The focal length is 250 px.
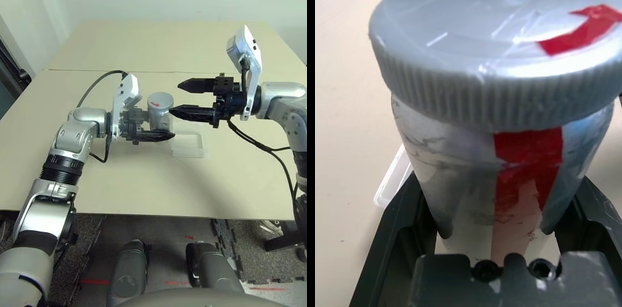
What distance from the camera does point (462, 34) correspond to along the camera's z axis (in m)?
0.05

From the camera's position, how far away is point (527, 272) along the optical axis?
0.06 meters

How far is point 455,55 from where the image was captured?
4.5 cm

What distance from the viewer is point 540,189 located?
0.06 metres

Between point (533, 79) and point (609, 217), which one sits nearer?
point (533, 79)

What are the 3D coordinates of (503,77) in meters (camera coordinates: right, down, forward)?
(0.006, -0.013, 0.042)

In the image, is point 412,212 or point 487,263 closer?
point 487,263

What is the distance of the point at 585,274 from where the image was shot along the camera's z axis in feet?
0.20

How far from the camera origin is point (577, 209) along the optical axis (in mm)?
81

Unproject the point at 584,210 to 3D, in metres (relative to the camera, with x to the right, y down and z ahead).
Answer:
(0.037, 0.018, 0.079)

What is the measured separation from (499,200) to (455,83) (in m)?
0.03

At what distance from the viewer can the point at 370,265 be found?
0.07 meters

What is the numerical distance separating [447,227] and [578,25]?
0.221ft

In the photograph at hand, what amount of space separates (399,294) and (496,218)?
0.119 feet

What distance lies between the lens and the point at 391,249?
0.07 metres

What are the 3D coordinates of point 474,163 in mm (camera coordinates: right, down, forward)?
(1, 2, 56)

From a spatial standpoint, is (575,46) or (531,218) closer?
(575,46)

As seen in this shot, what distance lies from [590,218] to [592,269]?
19 millimetres

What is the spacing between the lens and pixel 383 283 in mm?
66

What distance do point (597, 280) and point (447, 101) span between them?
2.11 inches

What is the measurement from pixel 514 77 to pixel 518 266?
0.147ft
